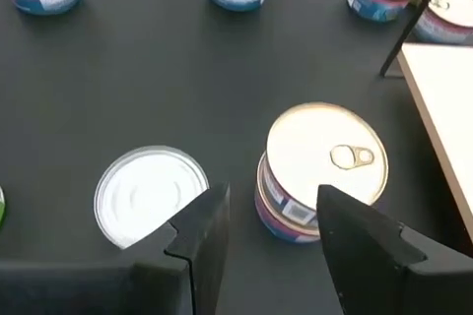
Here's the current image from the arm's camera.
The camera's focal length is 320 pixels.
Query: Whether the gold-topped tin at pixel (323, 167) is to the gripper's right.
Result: Yes.
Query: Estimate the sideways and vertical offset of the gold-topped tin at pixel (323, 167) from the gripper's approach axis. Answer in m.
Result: Right by 0.043 m and down by 0.039 m.
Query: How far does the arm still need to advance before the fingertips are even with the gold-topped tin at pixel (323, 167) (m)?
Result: ~0.102 m.
